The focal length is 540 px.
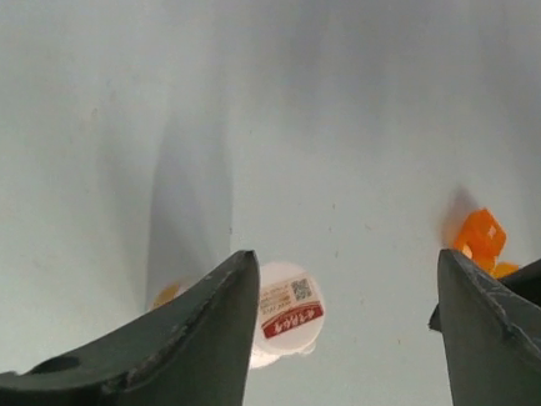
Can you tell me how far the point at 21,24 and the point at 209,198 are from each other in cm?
13.7

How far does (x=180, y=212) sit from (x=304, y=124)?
118mm

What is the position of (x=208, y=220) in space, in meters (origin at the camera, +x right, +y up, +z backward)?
(-0.037, -0.011, -0.338)

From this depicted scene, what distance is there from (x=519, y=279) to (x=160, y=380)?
19.3 centimetres

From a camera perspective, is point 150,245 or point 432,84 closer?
point 150,245

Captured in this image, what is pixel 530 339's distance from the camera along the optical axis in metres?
0.079

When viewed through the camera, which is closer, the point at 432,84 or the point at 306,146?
the point at 306,146

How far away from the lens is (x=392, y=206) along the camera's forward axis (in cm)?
42.2

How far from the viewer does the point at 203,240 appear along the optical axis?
1.095 ft

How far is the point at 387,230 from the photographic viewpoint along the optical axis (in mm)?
414

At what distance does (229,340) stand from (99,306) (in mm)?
196

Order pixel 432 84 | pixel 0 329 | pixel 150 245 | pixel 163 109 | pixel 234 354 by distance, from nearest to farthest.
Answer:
pixel 234 354 → pixel 0 329 → pixel 150 245 → pixel 163 109 → pixel 432 84

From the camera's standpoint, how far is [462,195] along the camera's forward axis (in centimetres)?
47.3

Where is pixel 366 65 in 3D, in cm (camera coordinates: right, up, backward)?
(8.1, 11.5, -44.3)

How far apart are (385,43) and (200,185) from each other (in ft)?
0.751

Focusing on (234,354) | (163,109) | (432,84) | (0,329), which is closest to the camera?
(234,354)

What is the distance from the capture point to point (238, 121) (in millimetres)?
365

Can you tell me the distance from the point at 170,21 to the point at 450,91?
0.275m

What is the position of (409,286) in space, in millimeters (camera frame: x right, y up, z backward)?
(109, -66, -413)

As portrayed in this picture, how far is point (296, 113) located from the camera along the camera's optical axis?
15.41 inches

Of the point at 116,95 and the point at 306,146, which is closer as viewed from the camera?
the point at 116,95

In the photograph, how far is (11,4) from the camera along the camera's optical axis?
307mm

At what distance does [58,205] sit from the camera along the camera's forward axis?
296 mm
